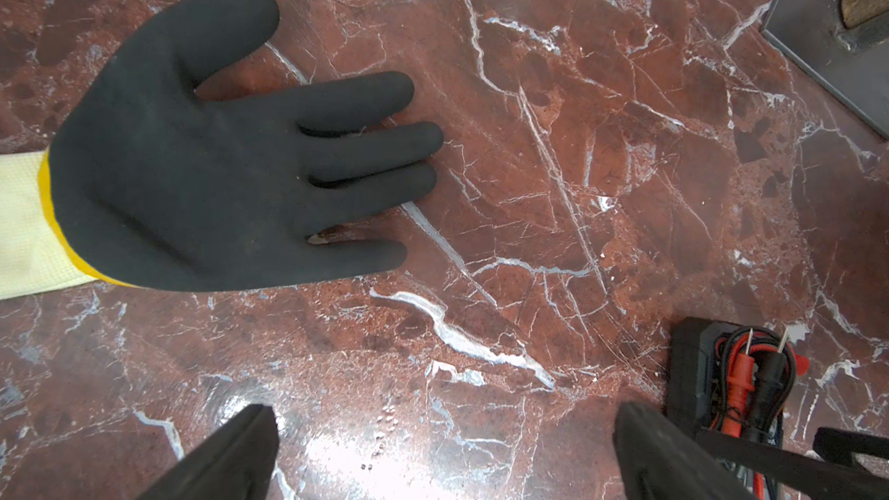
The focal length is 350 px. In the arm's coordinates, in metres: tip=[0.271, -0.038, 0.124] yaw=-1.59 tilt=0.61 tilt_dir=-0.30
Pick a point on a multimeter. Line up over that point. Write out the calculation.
Multimeter: pixel (729, 383)
Spot straight below the gripper: (406, 336)
Error right in the picture ≈ 0.178 m
Error up in the picture ≈ -0.024 m
Picture right, in the arm's axes = (cos(yaw), sin(yaw)) = (cos(-1.59), sin(-1.59)) = (-0.019, -1.000)
Picture up, in the arm's axes = (-sin(yaw), cos(yaw)) = (1.000, -0.019)
Move = error right × picture right + error up × picture up = 0.178 × (-0.019, -1.000) + (-0.024) × (1.000, -0.019) = (-0.027, -0.178) m
Target = tip + move = (0.271, -0.038) + (-0.027, -0.178) = (0.244, -0.216) m
Length of the move = √((-0.027)² + (-0.178)²) = 0.180 m
Lined up to begin with (within 0.02 m)? 0.180 ≥ 0.02, so no
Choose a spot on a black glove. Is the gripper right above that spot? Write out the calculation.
Black glove: pixel (215, 152)
Spot straight below the gripper: (406, 336)
Error right in the picture ≈ -0.094 m
Error up in the picture ≈ 0.088 m
Picture right, in the arm's axes = (cos(yaw), sin(yaw)) = (cos(-1.59), sin(-1.59)) = (-0.019, -1.000)
Picture up, in the arm's axes = (-sin(yaw), cos(yaw)) = (1.000, -0.019)
Move = error right × picture right + error up × picture up = -0.094 × (-0.019, -1.000) + 0.088 × (1.000, -0.019) = (0.090, 0.092) m
Target = tip + move = (0.271, -0.038) + (0.090, 0.092) = (0.361, 0.054) m
Length of the move = √(0.090² + 0.092²) = 0.129 m
Lined up (within 0.02 m)? 0.129 ≥ 0.02, so no
